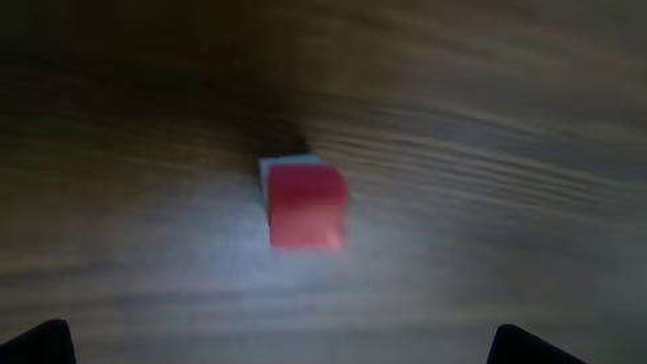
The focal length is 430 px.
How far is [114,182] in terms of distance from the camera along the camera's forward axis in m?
0.19

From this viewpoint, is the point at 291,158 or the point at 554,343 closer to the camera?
the point at 291,158

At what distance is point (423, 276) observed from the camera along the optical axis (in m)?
0.23

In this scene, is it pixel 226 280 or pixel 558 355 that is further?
pixel 226 280

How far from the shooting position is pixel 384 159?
21.6cm

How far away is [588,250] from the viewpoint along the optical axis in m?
0.25

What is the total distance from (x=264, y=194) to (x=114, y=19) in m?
0.10

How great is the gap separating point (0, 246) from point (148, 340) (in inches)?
3.32

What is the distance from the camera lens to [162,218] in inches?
7.83

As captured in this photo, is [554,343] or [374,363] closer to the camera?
[374,363]

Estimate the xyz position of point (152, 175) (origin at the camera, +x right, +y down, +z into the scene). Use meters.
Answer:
(-0.080, -0.003, 0.194)

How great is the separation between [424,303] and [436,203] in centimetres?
5.6

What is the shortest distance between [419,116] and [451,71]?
0.03 metres

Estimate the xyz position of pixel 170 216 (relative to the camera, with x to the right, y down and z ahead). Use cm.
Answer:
(-7.3, 1.7, 20.0)

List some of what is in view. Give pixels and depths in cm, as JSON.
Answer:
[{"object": "red cube", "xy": [307, 206], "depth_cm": 15.2}]

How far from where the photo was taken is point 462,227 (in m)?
0.23

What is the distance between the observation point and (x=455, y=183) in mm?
227

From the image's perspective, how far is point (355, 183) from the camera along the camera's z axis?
0.22 meters
